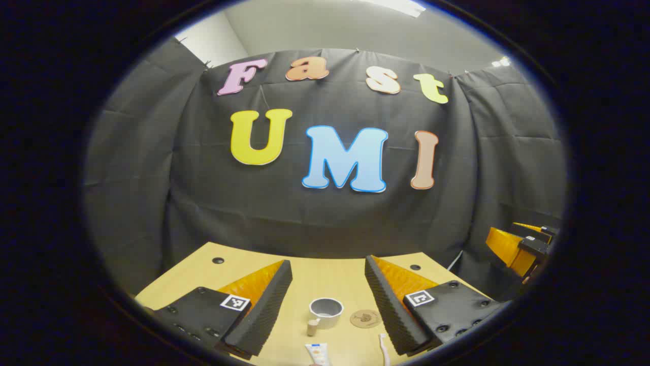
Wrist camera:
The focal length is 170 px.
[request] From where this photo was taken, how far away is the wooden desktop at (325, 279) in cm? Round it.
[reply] 53 cm.
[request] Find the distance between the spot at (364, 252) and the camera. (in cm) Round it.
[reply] 76 cm.
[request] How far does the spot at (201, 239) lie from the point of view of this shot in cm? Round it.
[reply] 74 cm.
